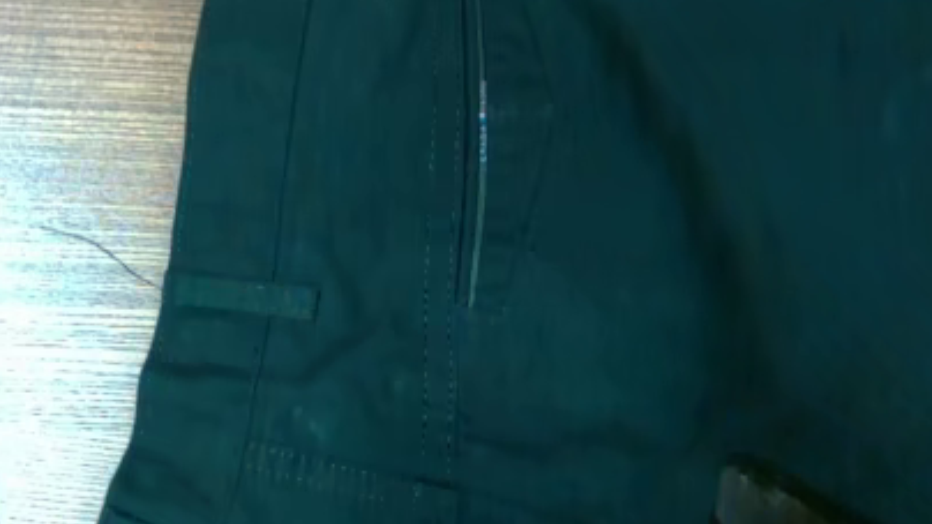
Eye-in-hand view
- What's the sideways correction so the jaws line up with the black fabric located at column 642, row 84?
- Right: 10.0 centimetres.
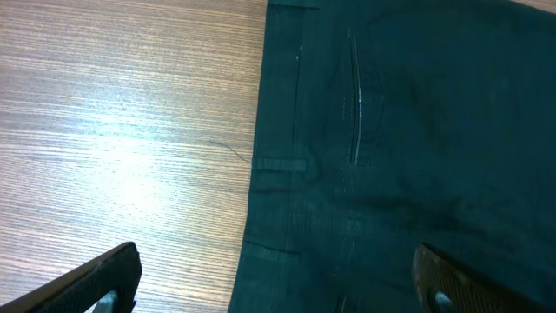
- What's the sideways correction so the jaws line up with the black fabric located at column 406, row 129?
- Right: 12.2 centimetres.
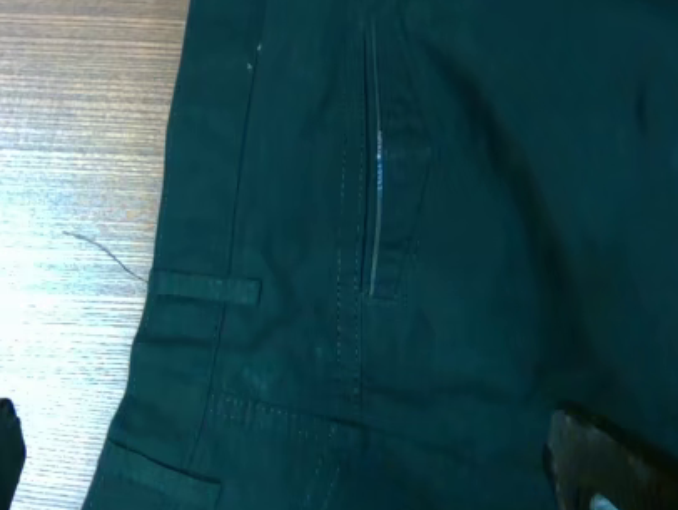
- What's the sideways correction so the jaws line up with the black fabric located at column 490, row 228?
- Right: 9.6 centimetres.
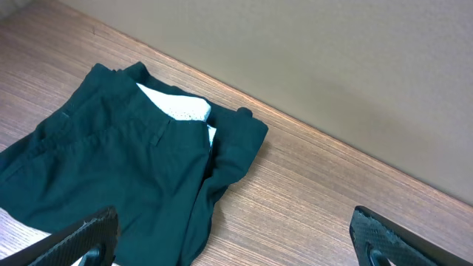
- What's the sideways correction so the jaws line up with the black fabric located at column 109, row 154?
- Left: 17.6 centimetres.
